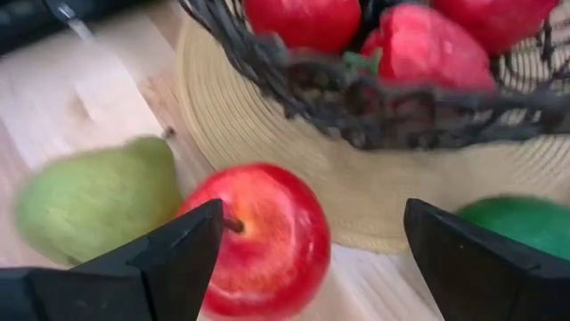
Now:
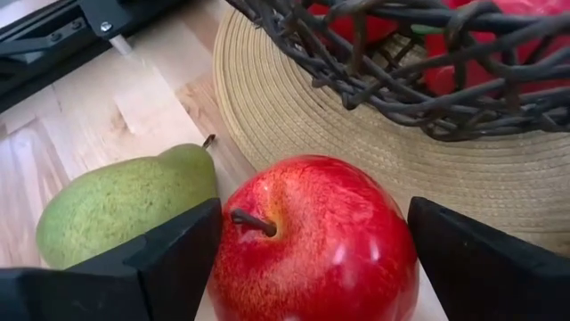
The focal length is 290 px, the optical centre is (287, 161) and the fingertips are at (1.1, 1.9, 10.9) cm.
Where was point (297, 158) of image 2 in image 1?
[253, 165]
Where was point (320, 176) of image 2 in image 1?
[274, 184]
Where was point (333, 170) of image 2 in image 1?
[283, 179]
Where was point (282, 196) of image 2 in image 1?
[246, 200]
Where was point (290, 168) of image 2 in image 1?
[249, 176]
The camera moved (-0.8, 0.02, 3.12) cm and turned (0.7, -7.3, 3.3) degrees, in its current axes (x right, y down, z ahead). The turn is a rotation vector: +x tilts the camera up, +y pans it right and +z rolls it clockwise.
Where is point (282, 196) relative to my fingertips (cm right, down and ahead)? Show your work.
Same point in image 1: (246, 200)
Lens distortion: small
Corrected for the turn = (246, 200) rotated by (-0.7, 7.3, -3.3) degrees = (286, 204)
Parallax in y = 204 − 196 = 8 px, too small to triangulate
Depth ≈ 10.0 cm
Right of the camera = (x − centre x) × depth ÷ focal length = (282 − 287) × 10.0 ÷ 290 = -0.2 cm
Down from the camera = (y − centre y) × depth ÷ focal length = (196 − 161) × 10.0 ÷ 290 = 1.2 cm
From the fingertips = (right, down, depth) − fingertips = (-0.2, 1.2, 10.0) − (1.1, 1.9, 10.9) = (-1.3, -0.7, -0.9) cm
Between the fingers? yes
